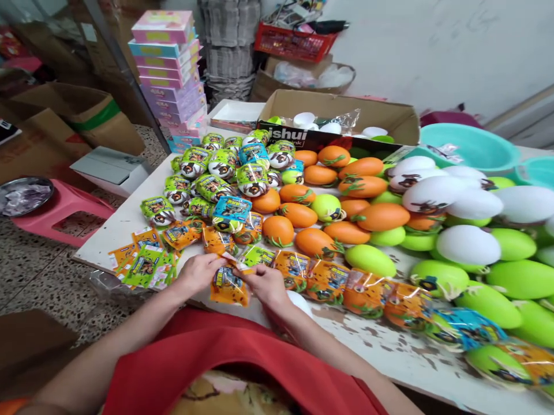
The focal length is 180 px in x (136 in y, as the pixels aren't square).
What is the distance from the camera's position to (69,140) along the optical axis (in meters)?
0.832

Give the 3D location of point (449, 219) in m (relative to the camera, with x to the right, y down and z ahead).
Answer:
(0.453, 0.041, 0.647)

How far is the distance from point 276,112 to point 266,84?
2.523 ft

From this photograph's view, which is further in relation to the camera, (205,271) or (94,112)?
(94,112)

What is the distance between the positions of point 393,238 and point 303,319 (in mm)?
425

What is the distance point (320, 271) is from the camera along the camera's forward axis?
50.3 centimetres

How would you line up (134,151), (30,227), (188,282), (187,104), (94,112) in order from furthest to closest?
(134,151)
(94,112)
(30,227)
(187,104)
(188,282)

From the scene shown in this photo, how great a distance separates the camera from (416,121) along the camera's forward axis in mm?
799

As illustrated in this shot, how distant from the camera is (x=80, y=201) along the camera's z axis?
731 mm

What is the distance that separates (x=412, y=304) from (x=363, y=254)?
0.502ft

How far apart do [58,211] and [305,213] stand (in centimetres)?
117.8

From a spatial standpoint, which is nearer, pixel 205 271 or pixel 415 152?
pixel 205 271

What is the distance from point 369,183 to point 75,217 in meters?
1.898

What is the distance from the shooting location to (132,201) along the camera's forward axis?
55.0 cm

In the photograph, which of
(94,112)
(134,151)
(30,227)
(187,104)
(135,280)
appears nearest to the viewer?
(135,280)

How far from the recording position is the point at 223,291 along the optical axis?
0.338 m

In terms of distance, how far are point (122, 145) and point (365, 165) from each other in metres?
1.708

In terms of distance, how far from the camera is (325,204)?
62.1 centimetres

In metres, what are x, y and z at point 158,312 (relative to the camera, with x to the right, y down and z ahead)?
(-0.172, 0.207, 0.231)

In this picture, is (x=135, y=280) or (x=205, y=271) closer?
(x=205, y=271)

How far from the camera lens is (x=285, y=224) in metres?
0.547

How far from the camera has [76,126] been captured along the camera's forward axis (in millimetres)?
829

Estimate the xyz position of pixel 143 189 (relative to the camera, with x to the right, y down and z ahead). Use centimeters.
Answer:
(-51.7, -9.3, 58.9)
